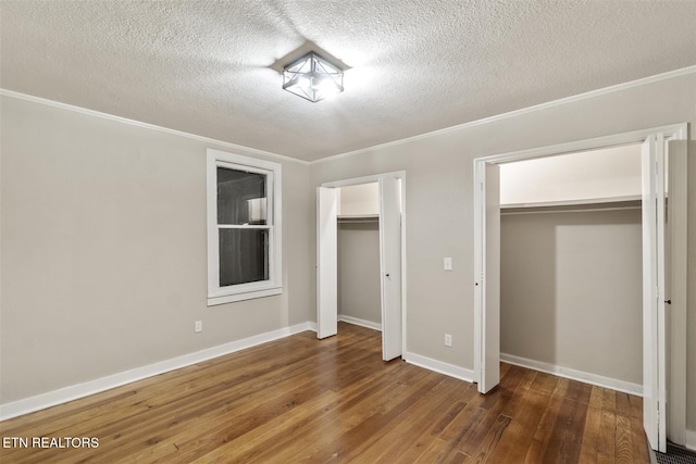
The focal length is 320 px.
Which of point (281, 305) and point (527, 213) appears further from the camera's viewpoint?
point (281, 305)

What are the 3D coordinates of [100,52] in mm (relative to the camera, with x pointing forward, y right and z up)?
(1952, -1516, 1099)

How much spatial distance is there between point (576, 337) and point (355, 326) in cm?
291

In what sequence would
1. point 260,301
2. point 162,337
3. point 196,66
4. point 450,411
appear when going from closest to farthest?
point 196,66 → point 450,411 → point 162,337 → point 260,301

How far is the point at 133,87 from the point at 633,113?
3.74 meters

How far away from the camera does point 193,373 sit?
3.32 meters

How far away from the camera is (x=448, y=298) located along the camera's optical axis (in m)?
3.32

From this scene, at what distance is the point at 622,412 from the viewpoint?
255 centimetres

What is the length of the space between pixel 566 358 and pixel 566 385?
0.29 m

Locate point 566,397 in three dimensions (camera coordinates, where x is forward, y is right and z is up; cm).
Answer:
(280, 192, -145)

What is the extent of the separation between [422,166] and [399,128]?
0.50 m

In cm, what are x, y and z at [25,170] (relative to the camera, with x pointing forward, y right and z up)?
(256, -259, 50)

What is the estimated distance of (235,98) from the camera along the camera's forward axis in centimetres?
262

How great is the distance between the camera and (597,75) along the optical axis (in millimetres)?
2232

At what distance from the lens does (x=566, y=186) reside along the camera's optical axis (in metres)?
3.31

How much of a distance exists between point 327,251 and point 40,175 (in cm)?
306

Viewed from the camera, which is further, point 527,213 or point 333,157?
point 333,157

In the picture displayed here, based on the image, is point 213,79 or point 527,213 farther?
point 527,213

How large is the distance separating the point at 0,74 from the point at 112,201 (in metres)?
1.15

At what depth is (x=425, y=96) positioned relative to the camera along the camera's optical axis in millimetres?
2578

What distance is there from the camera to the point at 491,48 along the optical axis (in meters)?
1.92

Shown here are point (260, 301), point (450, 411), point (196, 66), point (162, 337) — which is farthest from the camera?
point (260, 301)

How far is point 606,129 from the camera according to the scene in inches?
96.6
